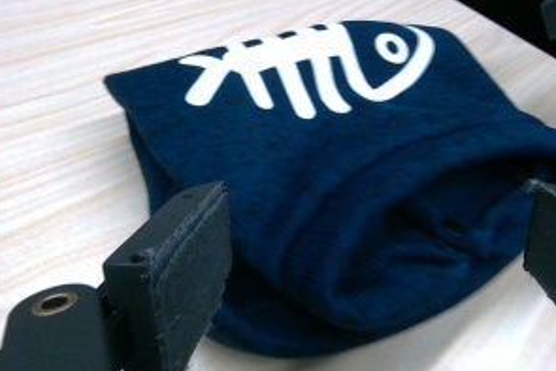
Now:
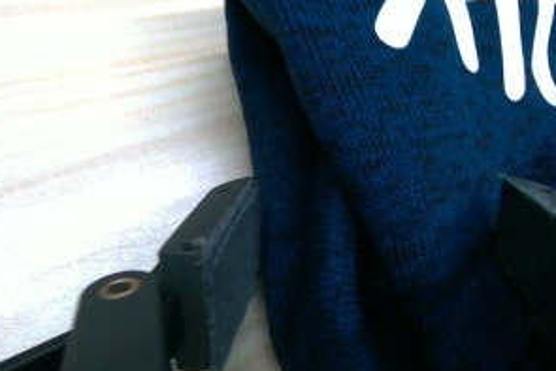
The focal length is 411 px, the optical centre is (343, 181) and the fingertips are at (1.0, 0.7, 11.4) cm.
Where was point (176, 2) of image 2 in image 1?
[96, 115]
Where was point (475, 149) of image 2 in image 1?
[266, 146]
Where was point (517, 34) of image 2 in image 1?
[299, 82]
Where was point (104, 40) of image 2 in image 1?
[50, 147]
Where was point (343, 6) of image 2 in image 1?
[168, 91]
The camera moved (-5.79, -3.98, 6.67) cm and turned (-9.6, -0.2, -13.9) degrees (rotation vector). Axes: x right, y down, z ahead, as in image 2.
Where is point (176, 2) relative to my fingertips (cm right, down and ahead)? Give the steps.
Match in image 1: (96, 115)
Lens distortion: small
Without the rotation = (96, 115) rotated by (9.6, 0.2, 13.9) degrees = (117, -19)
Parallax in x = 117 - 176 = -59 px
Pixels from centre = 117 - 343 = -226 px
Depth = (focal length * move right - pixels from centre * move ahead) / parallax = (411 * (-5.79) - (-226) * 6.67) / (-59) = (-2379.69 - (-1507.42)) / (-59) = -872.27 / (-59) = 14.8 cm
Right of the camera = (x - centre x) * depth / focal length = (176 - 343) * 14.8 / 411 = -6.0 cm
Down from the camera = (y - centre y) * depth / focal length = (2 - 181) * 14.8 / 411 = -6.4 cm
From the fingertips = (right, down, depth) - fingertips = (-6.0, -6.4, 14.8) - (1.0, 0.7, 11.4) = (-7.0, -7.1, 3.4) cm
Between the fingers? no
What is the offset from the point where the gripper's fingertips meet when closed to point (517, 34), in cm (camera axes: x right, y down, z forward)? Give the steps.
Match in image 1: (299, 82)
Lens distortion: small
Without the rotation = (299, 82) rotated by (9.6, 0.2, 13.9) degrees = (333, -2)
Parallax in x = 333 - 517 = -184 px
Pixels from centre = 333 - 343 = -10 px
Depth = (focal length * move right - pixels from centre * move ahead) / parallax = (411 * (-5.79) - (-10) * 6.67) / (-184) = (-2379.69 - (-66.7)) / (-184) = -2312.99 / (-184) = 12.6 cm
Right of the camera = (x - centre x) * depth / focal length = (517 - 343) * 12.6 / 411 = 5.3 cm
Down from the camera = (y - centre y) * depth / focal length = (34 - 181) * 12.6 / 411 = -4.5 cm
From the fingertips = (right, down, depth) - fingertips = (5.3, -4.5, 12.6) - (1.0, 0.7, 11.4) = (4.3, -5.2, 1.2) cm
Between the fingers? no
